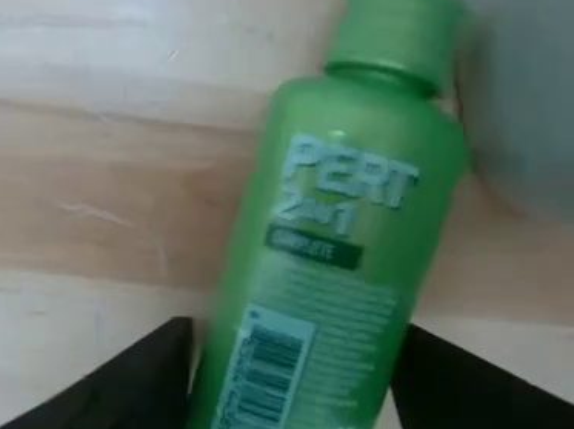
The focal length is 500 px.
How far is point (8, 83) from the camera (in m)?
0.100
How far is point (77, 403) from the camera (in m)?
0.066
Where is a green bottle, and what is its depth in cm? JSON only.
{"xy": [327, 268], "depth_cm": 8.0}
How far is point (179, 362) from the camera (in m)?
0.090
